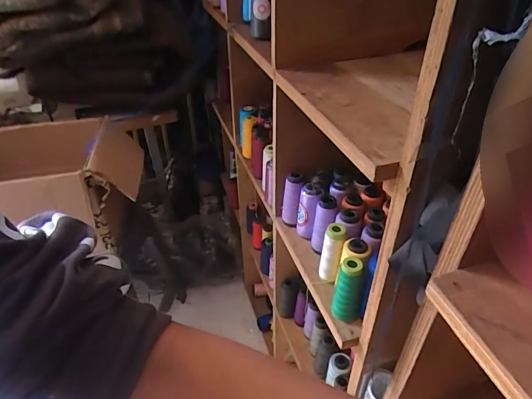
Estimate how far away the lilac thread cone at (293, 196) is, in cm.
76.6
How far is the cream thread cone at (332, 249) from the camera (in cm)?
66.1
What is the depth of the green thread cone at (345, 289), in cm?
59.3
